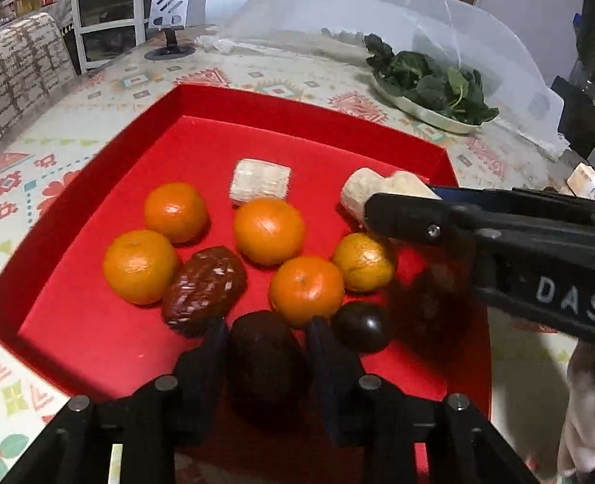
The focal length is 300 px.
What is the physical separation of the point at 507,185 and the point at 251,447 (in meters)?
0.36

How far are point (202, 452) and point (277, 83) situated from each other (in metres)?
0.36

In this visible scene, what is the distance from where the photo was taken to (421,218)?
0.10 metres

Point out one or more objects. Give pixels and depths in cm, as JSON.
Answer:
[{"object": "small round dark fruit", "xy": [361, 325], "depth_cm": 12.0}, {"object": "dark oval fruit", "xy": [265, 363], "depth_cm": 10.0}, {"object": "red tray", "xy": [299, 113], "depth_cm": 22.1}]

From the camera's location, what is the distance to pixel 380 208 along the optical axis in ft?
0.41

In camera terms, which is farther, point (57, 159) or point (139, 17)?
point (139, 17)

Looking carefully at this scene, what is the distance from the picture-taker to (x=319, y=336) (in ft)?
0.33

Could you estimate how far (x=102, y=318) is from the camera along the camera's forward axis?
0.390 ft

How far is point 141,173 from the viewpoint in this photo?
0.603 feet

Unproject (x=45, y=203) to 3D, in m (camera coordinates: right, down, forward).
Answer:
(-0.182, -0.030, 0.157)

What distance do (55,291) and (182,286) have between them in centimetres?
8.2

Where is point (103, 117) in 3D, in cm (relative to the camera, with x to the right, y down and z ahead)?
(-18.9, -12.6, 23.1)

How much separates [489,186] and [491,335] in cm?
18.4

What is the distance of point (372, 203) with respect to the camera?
0.415 ft

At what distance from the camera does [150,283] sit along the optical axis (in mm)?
113

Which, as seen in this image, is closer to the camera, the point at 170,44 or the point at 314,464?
the point at 314,464

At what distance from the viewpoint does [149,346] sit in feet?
0.39

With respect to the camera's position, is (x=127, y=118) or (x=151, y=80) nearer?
(x=127, y=118)
